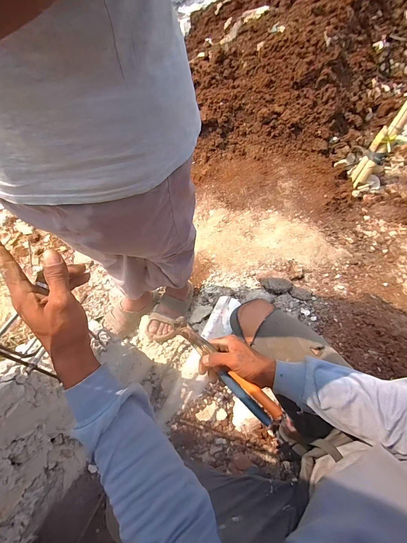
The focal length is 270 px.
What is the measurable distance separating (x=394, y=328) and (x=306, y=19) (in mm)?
1540

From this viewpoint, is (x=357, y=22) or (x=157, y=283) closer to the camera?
(x=157, y=283)

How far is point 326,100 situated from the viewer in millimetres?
1331

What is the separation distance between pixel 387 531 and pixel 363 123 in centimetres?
174.9

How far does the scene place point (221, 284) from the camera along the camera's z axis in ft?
3.747

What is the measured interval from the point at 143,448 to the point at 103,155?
1.155ft

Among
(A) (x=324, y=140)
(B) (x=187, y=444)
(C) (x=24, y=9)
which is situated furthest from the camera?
(A) (x=324, y=140)

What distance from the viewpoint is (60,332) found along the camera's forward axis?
0.927ft

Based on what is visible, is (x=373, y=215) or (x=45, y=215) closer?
(x=45, y=215)

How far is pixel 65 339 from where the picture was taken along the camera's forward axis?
284 mm

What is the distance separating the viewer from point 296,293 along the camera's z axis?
3.285 ft

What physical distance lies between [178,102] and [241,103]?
119.9 centimetres

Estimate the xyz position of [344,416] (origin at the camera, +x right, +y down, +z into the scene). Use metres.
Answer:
(0.201, 0.206, 0.391)

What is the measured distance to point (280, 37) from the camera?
4.518ft

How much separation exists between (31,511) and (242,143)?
1.519 metres

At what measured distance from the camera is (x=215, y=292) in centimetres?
113.5

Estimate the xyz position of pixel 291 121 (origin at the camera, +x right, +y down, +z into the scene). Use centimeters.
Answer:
(43.6, -74.0, 136.1)

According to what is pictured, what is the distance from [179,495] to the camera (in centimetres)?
30.1

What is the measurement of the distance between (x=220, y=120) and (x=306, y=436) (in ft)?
4.625

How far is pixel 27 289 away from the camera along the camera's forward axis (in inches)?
11.37

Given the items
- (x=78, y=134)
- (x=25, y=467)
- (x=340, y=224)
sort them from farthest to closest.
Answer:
(x=340, y=224)
(x=25, y=467)
(x=78, y=134)

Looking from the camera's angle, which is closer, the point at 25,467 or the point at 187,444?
the point at 25,467

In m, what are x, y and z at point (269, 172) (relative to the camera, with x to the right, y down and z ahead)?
(0.316, -0.478, 1.322)
